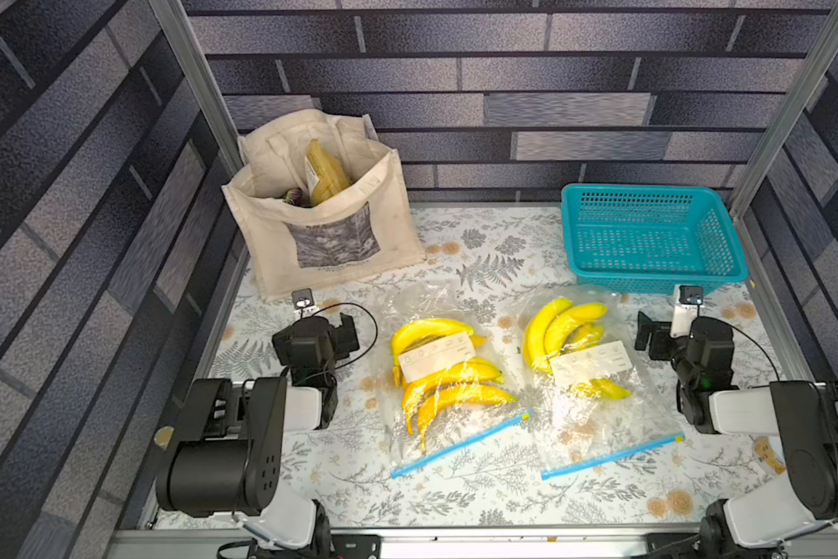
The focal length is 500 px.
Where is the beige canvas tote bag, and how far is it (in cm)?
(324, 202), 84.6 cm
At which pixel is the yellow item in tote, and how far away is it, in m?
(332, 176), 0.957 m
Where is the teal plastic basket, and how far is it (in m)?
(623, 240), 1.170 m
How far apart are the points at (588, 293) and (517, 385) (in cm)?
23.6
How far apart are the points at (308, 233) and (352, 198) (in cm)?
10.6
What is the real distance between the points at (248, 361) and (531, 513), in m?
0.59
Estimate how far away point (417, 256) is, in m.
1.12
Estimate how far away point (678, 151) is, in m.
1.16
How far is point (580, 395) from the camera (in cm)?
87.0
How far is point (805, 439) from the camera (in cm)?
48.0
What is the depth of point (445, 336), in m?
0.91
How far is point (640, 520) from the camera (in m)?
0.80
